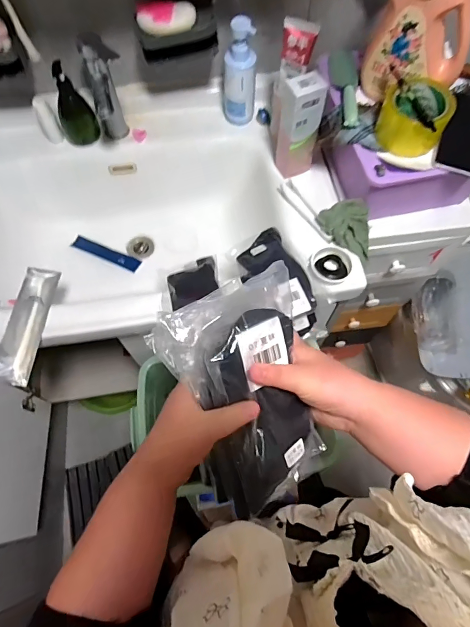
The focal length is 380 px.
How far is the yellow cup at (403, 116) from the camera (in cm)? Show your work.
Edges: (378, 113), (454, 113)
Actual span: about 11.6 cm
Apparent span = 454 - 378 = 76 px
Depth = focal length * actual span / apparent span = 380 * 11.6 / 76 = 58.0 cm
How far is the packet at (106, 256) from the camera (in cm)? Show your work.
Edges: (74, 240), (138, 267)
Actual span: about 14.9 cm
Apparent span = sqrt((138 - 74)^2 + (267 - 240)^2) = 69 px
Depth = focal length * actual span / apparent span = 380 * 14.9 / 69 = 82.1 cm
